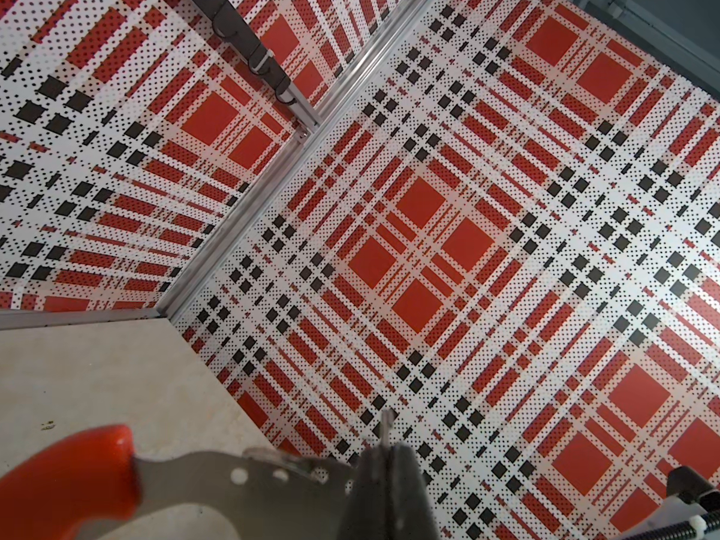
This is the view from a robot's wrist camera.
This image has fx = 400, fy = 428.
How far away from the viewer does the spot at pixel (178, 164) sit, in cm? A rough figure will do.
Roughly 64cm from the viewpoint.

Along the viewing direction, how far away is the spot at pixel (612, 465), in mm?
The spot at pixel (612, 465) sits about 656mm away.

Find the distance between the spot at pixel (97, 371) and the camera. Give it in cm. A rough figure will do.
Estimated at 58cm.

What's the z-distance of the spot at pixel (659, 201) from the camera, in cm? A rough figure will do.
Looks like 65cm.

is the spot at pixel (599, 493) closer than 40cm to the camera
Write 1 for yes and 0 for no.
0

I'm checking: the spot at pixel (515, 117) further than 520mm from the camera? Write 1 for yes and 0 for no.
1

